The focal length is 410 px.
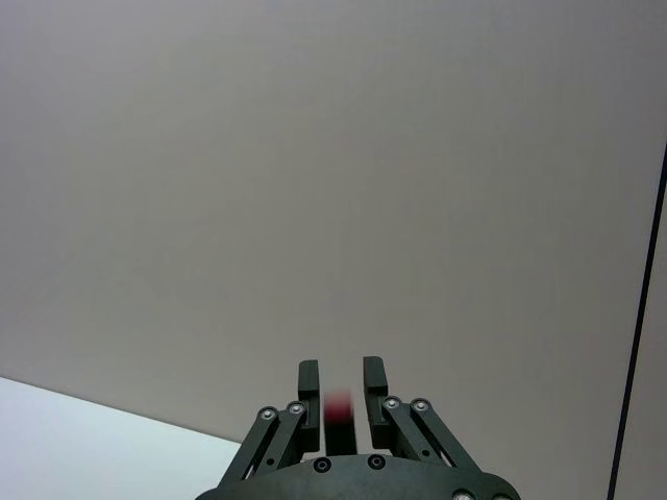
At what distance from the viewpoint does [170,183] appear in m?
0.448

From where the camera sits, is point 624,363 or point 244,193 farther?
point 244,193

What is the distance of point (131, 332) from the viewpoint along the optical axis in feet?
1.702

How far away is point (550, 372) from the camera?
0.341 metres

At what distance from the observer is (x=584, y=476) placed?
34.8cm

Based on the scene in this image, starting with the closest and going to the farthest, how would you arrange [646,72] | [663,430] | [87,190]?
[646,72] → [663,430] → [87,190]

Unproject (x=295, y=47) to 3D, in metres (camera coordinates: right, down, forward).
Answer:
(-0.030, -0.182, 0.366)

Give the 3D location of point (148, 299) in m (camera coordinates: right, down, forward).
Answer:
(-0.219, 0.059, 0.497)

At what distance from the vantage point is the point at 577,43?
0.945 ft

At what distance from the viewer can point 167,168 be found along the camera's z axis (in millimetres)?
445

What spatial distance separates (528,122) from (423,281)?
0.503 ft

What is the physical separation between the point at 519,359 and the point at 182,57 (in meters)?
0.427

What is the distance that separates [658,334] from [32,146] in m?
0.683

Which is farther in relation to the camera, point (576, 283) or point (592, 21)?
point (576, 283)

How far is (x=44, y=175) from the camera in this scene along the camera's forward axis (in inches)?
20.34

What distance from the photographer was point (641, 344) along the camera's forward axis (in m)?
0.312

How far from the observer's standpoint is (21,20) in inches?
18.55

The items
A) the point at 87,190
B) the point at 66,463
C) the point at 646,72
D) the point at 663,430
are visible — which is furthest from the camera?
the point at 87,190

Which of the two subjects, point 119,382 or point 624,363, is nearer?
point 624,363

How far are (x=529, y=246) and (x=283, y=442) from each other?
277mm

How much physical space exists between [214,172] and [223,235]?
67 mm

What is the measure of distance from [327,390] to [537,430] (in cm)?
19.7

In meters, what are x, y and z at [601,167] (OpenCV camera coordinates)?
(0.200, -0.061, 0.298)
